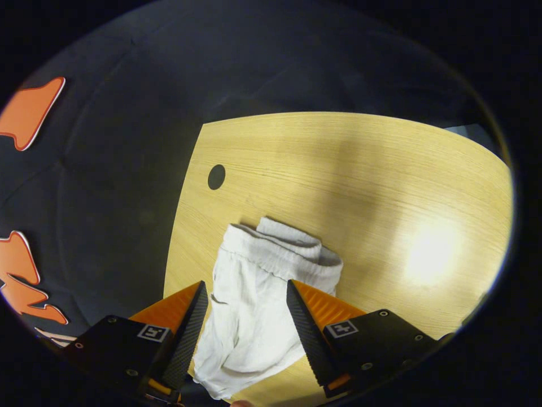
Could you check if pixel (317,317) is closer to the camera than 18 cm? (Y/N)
Y.
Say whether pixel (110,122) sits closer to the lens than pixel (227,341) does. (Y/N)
Y.
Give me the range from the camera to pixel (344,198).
20.2 cm.
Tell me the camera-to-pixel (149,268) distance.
34.7 cm.
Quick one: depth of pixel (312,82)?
38.6 cm.
